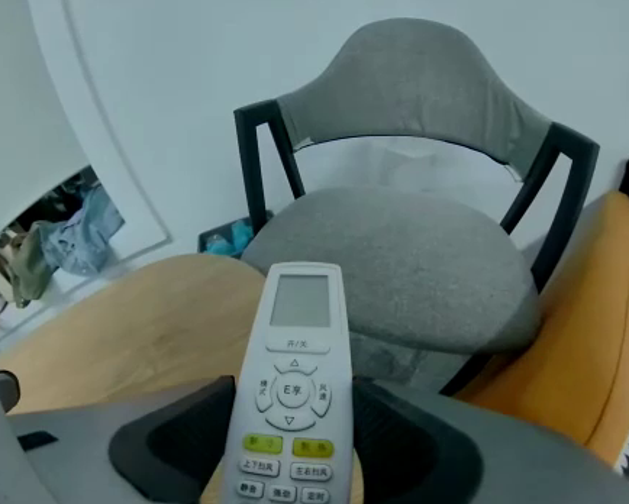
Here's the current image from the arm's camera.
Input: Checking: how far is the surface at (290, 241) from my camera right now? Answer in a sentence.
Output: Seen from the camera, the surface at (290, 241) lies at a depth of 330 mm.
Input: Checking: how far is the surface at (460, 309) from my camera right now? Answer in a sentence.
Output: Seen from the camera, the surface at (460, 309) lies at a depth of 214 mm.
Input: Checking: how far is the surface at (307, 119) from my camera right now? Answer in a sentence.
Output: Seen from the camera, the surface at (307, 119) lies at a depth of 433 mm.
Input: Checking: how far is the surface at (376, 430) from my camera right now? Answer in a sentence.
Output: Seen from the camera, the surface at (376, 430) lies at a depth of 66 mm.
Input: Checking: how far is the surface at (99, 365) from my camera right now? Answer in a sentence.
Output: Seen from the camera, the surface at (99, 365) lies at a depth of 181 mm.
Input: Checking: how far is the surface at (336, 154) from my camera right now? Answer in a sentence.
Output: Seen from the camera, the surface at (336, 154) lies at a depth of 857 mm.
